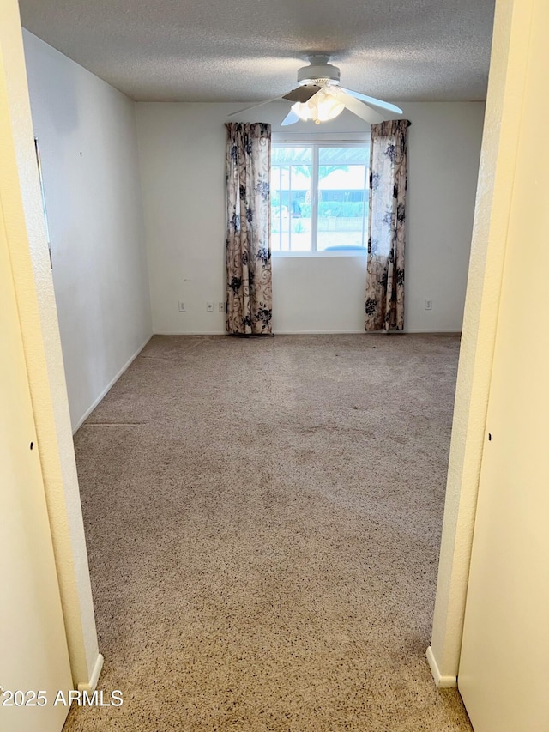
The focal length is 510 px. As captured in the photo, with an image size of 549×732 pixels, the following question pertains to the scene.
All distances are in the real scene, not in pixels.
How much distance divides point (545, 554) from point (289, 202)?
5010 millimetres

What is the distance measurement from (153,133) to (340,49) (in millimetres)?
2658

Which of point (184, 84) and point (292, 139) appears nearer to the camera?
point (184, 84)

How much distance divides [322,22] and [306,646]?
9.45 feet

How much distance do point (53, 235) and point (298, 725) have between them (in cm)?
290

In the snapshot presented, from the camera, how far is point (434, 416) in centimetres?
357

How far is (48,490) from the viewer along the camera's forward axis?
1364mm

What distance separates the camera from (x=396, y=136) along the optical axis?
204 inches

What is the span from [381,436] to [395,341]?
2363 millimetres

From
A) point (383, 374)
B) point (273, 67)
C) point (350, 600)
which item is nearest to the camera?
point (350, 600)

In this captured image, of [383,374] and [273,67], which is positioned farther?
[383,374]

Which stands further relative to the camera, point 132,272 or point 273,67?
point 132,272

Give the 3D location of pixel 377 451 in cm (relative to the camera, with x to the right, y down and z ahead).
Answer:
(62, 52, 308)

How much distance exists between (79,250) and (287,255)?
253 cm

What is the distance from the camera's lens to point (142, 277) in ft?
17.6

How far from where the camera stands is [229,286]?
5.51 m

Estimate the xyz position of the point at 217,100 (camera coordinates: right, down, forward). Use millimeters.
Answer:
(-557, -2589, 5012)

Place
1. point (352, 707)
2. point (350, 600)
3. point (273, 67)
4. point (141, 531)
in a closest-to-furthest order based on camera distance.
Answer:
point (352, 707) < point (350, 600) < point (141, 531) < point (273, 67)

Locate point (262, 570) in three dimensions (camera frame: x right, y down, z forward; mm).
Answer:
(-47, 831, 2088)

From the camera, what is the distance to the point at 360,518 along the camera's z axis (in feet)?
7.96

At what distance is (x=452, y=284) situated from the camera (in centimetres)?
569

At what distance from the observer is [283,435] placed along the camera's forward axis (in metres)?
3.30

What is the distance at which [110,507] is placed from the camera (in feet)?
8.27
